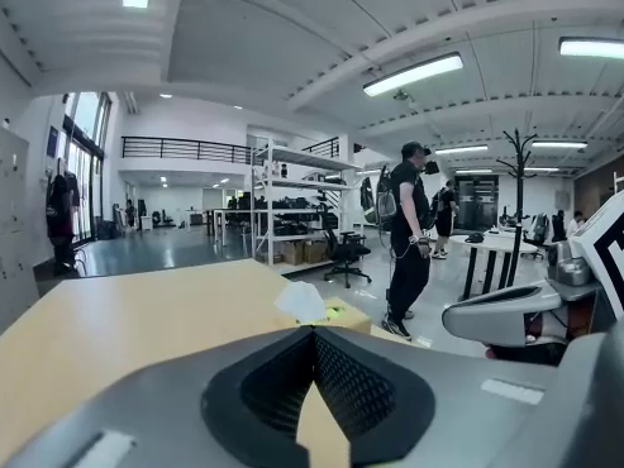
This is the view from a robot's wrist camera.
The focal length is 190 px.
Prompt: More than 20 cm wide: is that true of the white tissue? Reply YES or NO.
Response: NO

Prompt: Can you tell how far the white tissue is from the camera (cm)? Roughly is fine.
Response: 36 cm from the camera.

